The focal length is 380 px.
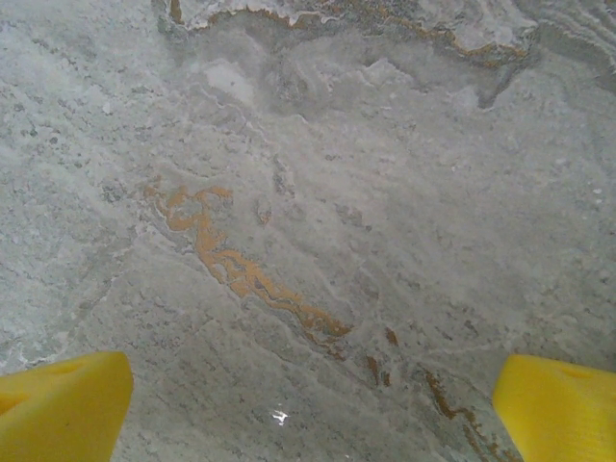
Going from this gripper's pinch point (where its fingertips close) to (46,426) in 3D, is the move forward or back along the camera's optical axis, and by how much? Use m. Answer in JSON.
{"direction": "back", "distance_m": 0.026}

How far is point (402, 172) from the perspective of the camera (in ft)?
0.318

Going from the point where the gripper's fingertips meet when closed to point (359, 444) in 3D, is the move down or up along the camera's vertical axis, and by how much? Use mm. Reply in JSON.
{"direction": "down", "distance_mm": 20}

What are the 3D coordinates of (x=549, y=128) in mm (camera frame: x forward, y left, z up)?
(90, -57, 25)

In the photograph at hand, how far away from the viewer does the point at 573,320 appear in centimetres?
8.8

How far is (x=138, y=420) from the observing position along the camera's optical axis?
110 mm

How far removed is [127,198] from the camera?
0.112 m

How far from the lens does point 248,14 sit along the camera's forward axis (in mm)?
106

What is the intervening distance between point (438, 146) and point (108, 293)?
0.103 meters

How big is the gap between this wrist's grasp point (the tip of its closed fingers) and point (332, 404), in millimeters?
13

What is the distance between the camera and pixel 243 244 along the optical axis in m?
0.105

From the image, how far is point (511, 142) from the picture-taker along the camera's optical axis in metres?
0.092

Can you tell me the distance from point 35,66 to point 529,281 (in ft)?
0.521

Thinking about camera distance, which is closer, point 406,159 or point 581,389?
point 581,389

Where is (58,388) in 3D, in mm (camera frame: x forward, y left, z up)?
(71, 48, -30)

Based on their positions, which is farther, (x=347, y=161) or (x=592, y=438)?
(x=347, y=161)

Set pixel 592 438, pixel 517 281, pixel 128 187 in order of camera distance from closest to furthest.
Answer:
pixel 592 438 < pixel 517 281 < pixel 128 187

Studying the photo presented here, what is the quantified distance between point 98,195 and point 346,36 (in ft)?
0.283

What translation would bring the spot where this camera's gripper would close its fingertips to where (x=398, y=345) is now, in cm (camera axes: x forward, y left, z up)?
(0.3, -2.1, 0.6)

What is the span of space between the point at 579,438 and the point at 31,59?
176 mm

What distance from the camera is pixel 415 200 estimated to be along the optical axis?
9.6 centimetres

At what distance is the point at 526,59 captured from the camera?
9.2cm

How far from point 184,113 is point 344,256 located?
0.062 m

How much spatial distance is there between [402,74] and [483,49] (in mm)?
20

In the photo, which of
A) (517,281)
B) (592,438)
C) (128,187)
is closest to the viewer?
(592,438)

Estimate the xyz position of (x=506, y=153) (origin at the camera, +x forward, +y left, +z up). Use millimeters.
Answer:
(92, -48, 19)

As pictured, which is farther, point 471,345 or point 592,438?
point 471,345
